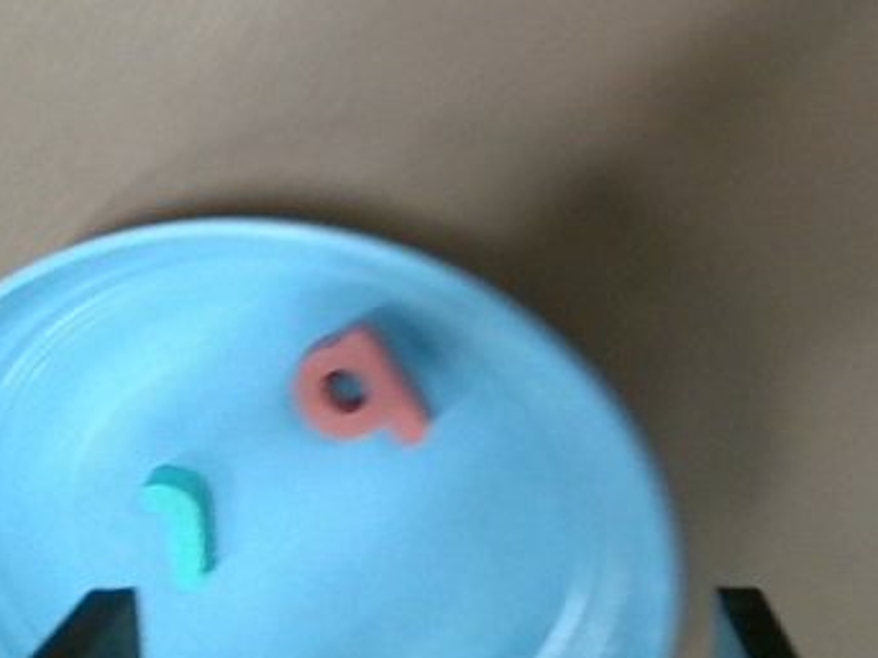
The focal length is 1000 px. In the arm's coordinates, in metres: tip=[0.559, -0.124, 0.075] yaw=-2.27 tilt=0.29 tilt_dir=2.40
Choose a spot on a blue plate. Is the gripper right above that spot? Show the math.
Blue plate: pixel (418, 646)
Where the gripper would land: (449, 392)
Error right in the picture ≈ -0.011 m
Error up in the picture ≈ -0.076 m
Picture right, in the arm's axes = (cos(yaw), sin(yaw)) = (cos(-2.27), sin(-2.27)) = (-0.644, -0.765)
Picture up, in the arm's axes = (-sin(yaw), cos(yaw)) = (0.765, -0.644)
Move = error right × picture right + error up × picture up = -0.011 × (-0.644, -0.765) + (-0.076) × (0.765, -0.644) = (-0.051, 0.057) m
Goal = tip + move = (0.559, -0.124) + (-0.051, 0.057) = (0.508, -0.067) m
Length of the move = √((-0.051)² + 0.057²) = 0.076 m
Lined up (within 0.02 m)? 0.076 ≥ 0.02, so no
